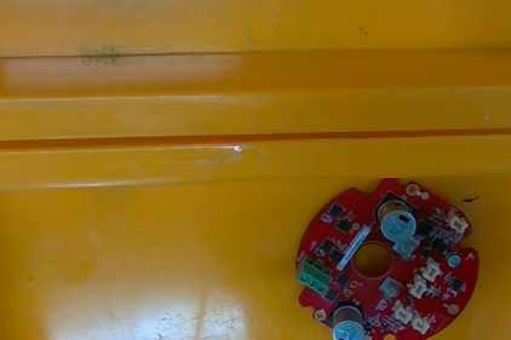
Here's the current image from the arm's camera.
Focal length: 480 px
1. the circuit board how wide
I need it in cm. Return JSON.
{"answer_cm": 9.2}
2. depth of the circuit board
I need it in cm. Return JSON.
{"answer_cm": 24.2}
